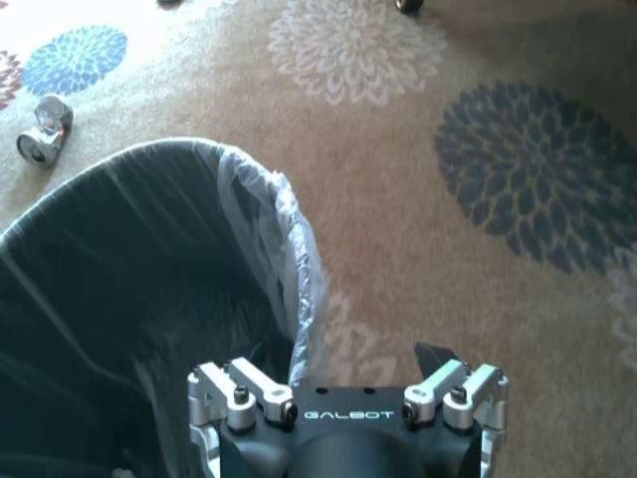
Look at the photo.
is the spot at pixel column 344, row 162 behind the spot at pixel column 415, row 52 depth-wise
Reply YES or NO. NO.
Roughly how far is the spot at pixel column 606, row 92 from the spot at pixel column 480, row 81 in the actual scene? 24.0 cm.
Find the distance between the spot at pixel column 386, row 146 and the spot at pixel column 268, row 71. 31.8 cm.
camera to the spot at pixel column 480, row 81 distance pls 68.1 cm.
Please determine how far apart the spot at pixel column 383, row 212 and the spot at pixel column 415, row 52 are. 38.2 cm.
what depth is the spot at pixel column 386, row 146 at 59.9 cm.
Give the range difference of the spot at pixel column 606, row 92 relative to the spot at pixel column 383, row 212. 12.1 cm.
Can you tell if the spot at pixel column 268, row 71 is more than 50 cm away from the camera? Reply YES or NO. YES.
